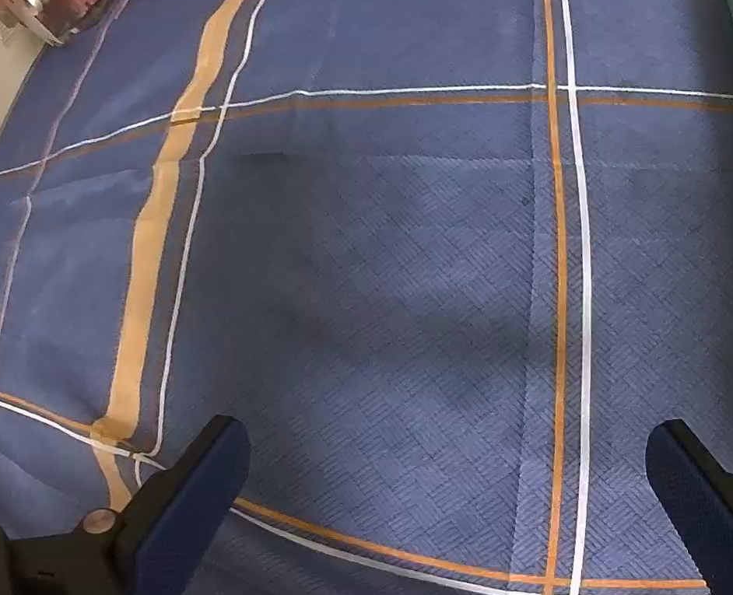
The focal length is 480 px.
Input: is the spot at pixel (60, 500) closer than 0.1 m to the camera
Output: No.
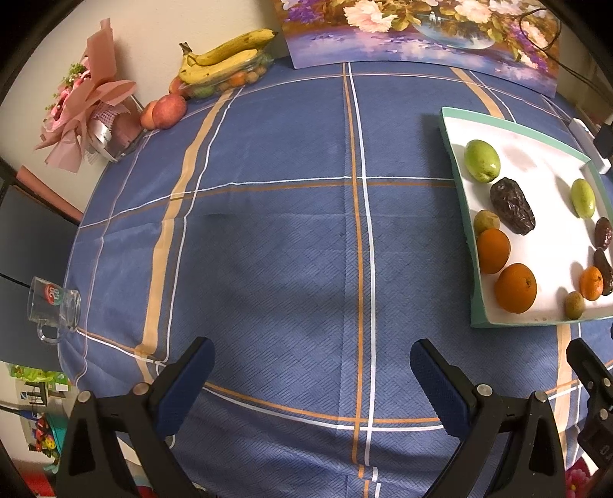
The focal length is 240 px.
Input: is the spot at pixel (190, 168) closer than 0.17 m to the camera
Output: No.
